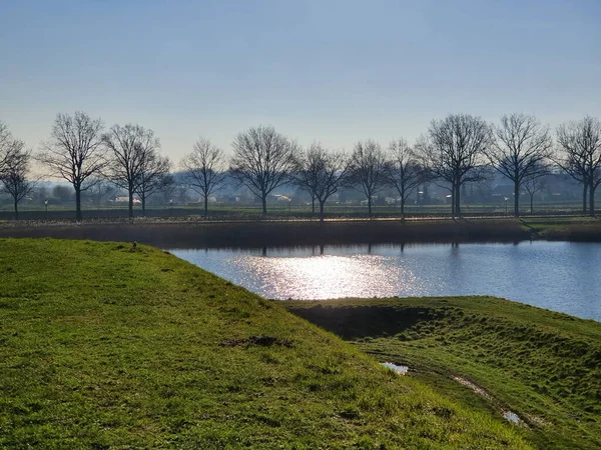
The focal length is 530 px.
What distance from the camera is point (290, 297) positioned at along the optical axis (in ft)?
95.6

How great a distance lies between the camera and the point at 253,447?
702 cm

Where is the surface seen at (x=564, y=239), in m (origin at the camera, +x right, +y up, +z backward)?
(29.63, -1.63, -59.59)

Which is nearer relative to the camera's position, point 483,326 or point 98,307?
point 98,307

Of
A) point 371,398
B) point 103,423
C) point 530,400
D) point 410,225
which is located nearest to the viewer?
point 103,423

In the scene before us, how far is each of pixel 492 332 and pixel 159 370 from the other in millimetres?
13568

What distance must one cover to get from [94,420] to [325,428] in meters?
3.29

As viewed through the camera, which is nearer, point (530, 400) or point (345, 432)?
point (345, 432)

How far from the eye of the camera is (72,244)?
24.2 meters

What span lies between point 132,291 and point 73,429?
906 centimetres

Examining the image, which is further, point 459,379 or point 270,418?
point 459,379

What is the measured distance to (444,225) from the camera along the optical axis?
6594 centimetres

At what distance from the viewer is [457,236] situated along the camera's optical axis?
62938 mm

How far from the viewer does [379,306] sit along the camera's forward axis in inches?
931

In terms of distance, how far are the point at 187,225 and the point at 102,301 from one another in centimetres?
5002

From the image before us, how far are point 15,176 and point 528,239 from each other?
62489 mm

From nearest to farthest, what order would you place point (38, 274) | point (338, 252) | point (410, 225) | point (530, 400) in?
point (530, 400), point (38, 274), point (338, 252), point (410, 225)

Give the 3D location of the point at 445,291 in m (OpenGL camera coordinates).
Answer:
(8.36, -3.85, -30.64)

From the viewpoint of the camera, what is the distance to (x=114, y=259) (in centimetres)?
2097

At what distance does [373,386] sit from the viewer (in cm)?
969

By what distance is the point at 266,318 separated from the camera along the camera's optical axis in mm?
14898

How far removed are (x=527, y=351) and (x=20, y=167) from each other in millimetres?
67578

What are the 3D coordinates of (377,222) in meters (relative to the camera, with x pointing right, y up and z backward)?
(9.57, 0.31, -66.31)
